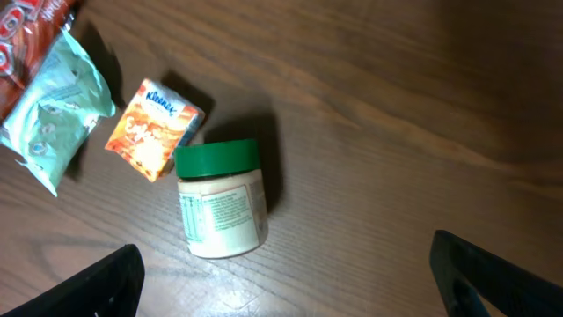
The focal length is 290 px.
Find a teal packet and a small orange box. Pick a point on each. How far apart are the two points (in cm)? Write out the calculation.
Teal packet: at (49, 123), depth ≈ 23.6 cm
Small orange box: at (161, 119), depth ≈ 23.6 cm
Difference across the image ≈ 9.4 cm
Depth difference = 23.6 − 23.6 = 0.0 cm
Straight-line distance = √(difference across the image² + depth difference²) = √(9.4² + 0.0²) = 9.4 cm
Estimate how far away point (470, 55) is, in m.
0.245
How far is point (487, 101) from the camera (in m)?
0.247
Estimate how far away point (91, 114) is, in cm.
24.9
